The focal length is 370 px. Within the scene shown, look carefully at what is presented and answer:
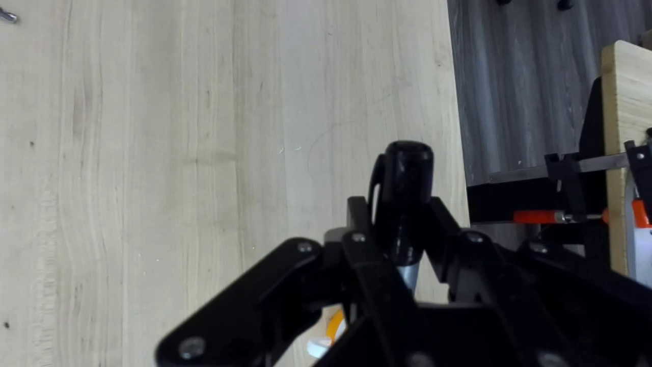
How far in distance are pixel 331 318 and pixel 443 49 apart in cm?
30.4

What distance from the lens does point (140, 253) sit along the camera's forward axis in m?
0.286

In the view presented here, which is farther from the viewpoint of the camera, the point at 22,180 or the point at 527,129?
the point at 527,129

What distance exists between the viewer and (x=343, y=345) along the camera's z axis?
0.084m

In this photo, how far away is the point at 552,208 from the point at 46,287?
0.625 m

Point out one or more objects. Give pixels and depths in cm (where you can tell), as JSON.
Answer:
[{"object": "cup", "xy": [335, 328]}, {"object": "pen", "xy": [409, 174], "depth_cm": 14.5}]

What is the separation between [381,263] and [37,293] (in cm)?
27.3

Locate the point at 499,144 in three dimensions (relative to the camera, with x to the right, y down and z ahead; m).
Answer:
(0.718, -0.169, 1.568)

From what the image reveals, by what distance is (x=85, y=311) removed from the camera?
0.882ft

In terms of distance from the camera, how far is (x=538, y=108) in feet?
5.483

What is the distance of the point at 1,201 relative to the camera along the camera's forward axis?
0.262 metres

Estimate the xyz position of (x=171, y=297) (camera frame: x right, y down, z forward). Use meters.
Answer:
(-0.121, 0.087, 0.288)

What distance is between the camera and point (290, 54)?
34.9cm

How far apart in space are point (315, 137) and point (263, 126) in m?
0.048

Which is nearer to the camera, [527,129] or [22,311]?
[22,311]

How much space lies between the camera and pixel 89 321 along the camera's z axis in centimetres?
26.9

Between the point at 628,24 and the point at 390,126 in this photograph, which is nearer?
the point at 390,126

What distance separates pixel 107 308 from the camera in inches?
10.78
